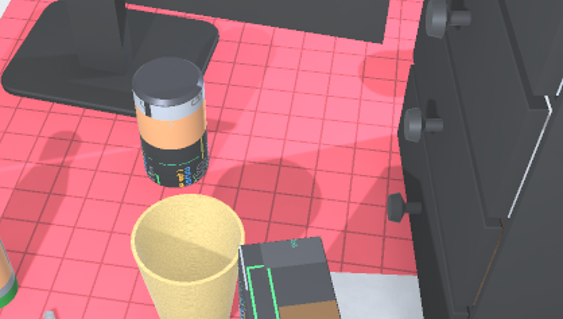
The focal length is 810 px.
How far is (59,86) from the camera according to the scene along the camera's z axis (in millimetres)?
900

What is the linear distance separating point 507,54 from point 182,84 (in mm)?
337

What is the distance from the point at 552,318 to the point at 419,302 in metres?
0.159

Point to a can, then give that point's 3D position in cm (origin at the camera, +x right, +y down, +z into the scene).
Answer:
[171,121], at (-10.1, -3.4, 74.5)

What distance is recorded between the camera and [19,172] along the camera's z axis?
827mm

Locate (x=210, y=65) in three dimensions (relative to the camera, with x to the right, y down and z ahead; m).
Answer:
(-0.082, -0.108, 0.945)

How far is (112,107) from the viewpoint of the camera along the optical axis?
0.881 m

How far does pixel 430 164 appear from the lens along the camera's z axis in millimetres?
709

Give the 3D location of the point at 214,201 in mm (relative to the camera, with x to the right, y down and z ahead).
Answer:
(-55, 34, 667)

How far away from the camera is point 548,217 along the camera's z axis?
19.94 inches

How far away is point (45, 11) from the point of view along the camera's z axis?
0.988 metres

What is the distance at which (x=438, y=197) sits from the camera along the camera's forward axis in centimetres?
66.6

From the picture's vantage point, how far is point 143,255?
2.174ft

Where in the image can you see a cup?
[189, 253]
